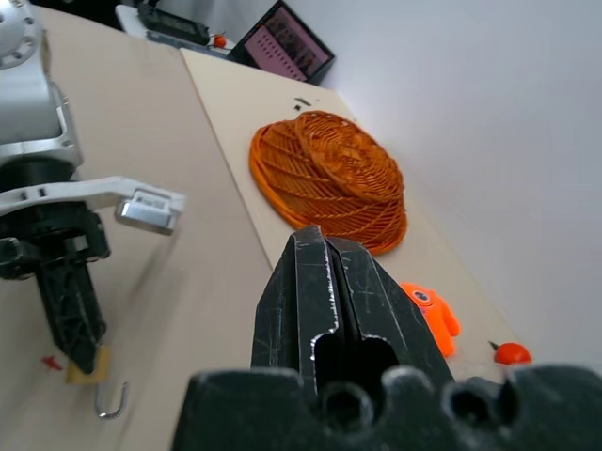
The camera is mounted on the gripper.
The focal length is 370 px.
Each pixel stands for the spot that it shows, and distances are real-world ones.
A straight line from point (216, 222) to point (127, 188) would be eight inches long.
Point (319, 189) has a depth from the camera of twenty inches.
From the viewpoint of this photo, point (519, 296) is twenty-three inches away.
From the viewpoint of this photo, point (120, 384) is eleven inches away.
The estimated depth of point (37, 437) from the camera is nine inches.
The depth of point (168, 438) is ten inches.
